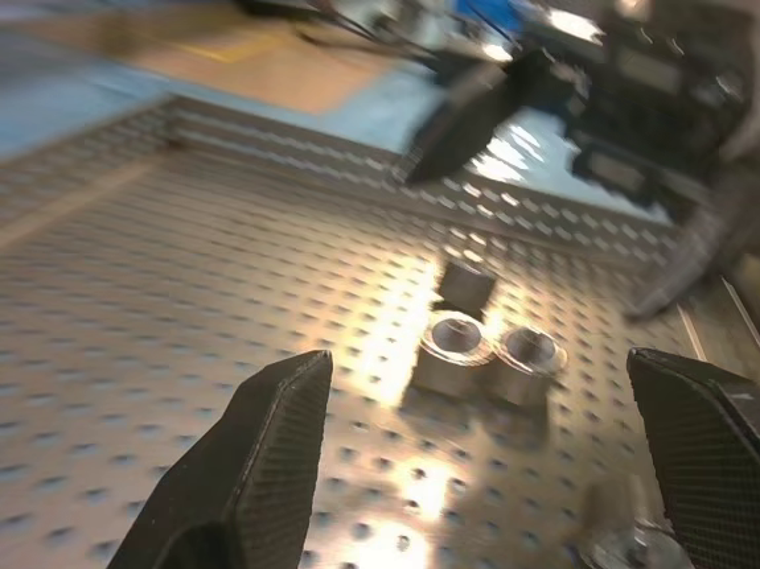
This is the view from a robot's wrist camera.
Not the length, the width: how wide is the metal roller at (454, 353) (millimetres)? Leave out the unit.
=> 32
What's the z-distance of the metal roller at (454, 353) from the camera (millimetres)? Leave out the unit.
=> 243
